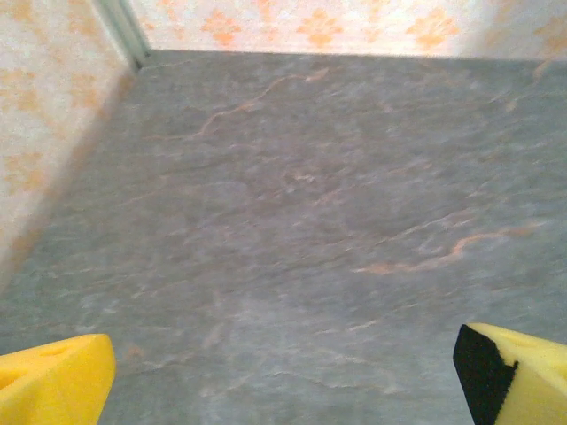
Given point (x=463, y=173) and point (x=352, y=41), the farther one from the lens is point (x=352, y=41).
From the viewpoint of this photo, point (x=477, y=197) is 348 millimetres away.
Comparing how far point (x=357, y=83) and point (x=534, y=254) are from the camera, the farther is point (x=357, y=83).
